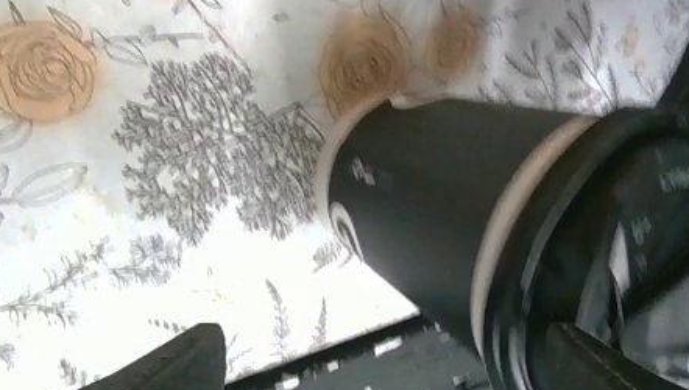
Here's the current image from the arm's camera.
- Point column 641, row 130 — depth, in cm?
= 15
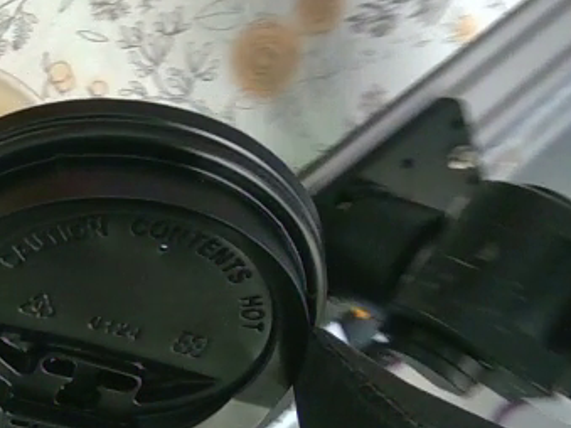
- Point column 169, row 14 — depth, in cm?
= 33
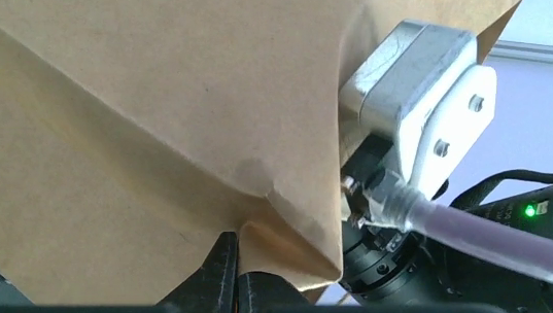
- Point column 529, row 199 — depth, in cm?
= 18
